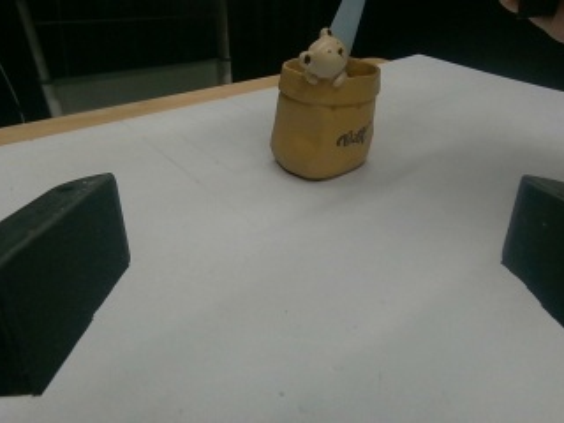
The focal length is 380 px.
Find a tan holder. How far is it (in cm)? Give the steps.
Position in the image: (323, 127)
Opposite edges: (277, 111), (373, 124)
Apparent size = √((373 - 277)² + (124 - 111)²) = 97 px
Physical size ≈ 7.5 cm
Distance = focal length · physical size / apparent size = 380 · 7.5 / 97 = 29.4 cm
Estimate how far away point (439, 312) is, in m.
0.195
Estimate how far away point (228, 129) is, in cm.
37.5
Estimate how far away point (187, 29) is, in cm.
166.2
